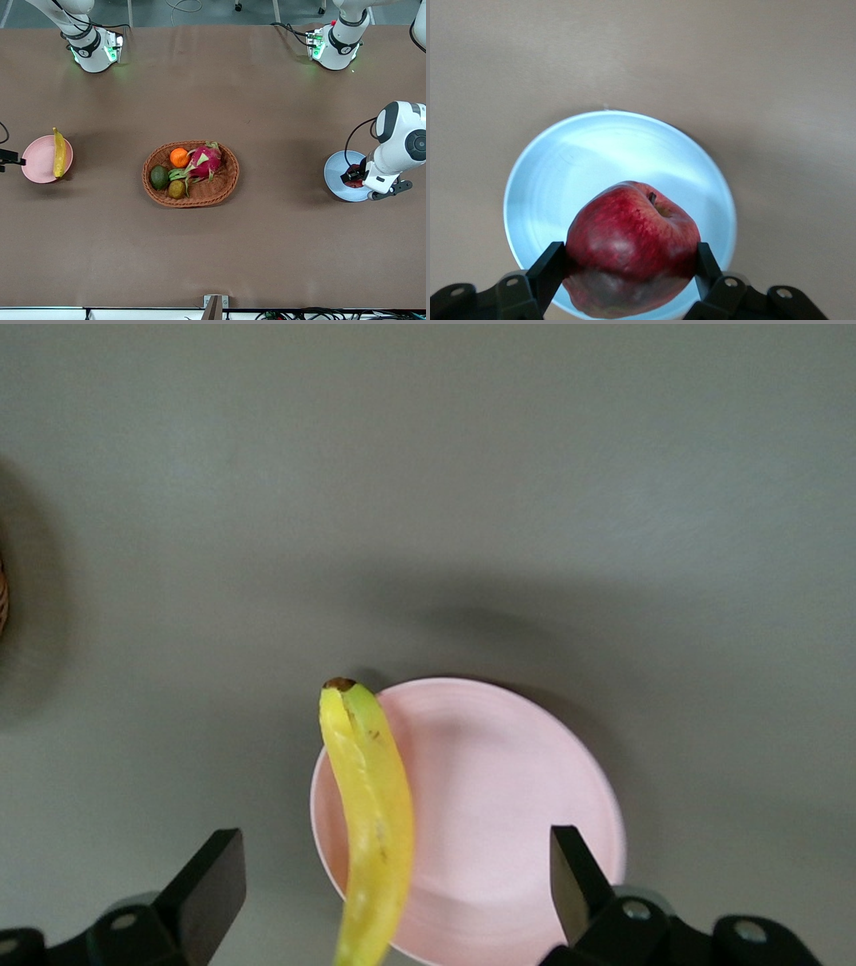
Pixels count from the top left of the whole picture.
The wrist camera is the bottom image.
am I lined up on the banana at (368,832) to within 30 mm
No
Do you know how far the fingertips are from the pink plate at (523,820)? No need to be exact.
roughly 18 cm
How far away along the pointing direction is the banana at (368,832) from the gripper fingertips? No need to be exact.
13 cm or so.
